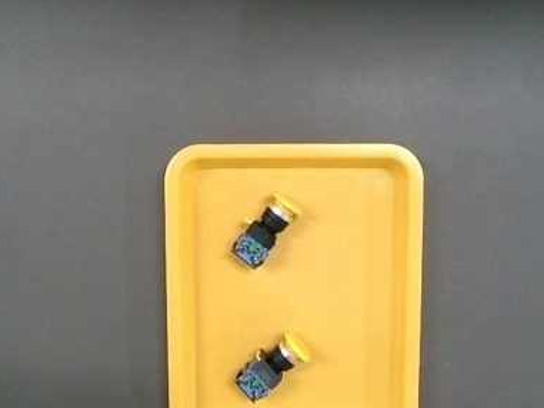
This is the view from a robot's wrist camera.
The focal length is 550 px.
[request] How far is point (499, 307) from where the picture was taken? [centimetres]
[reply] 60.0
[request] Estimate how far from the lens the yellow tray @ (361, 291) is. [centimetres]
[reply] 59.9
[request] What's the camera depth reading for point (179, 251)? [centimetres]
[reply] 57.2
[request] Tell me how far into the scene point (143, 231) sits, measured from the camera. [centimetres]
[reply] 60.2
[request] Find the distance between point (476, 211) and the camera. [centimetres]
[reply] 59.9
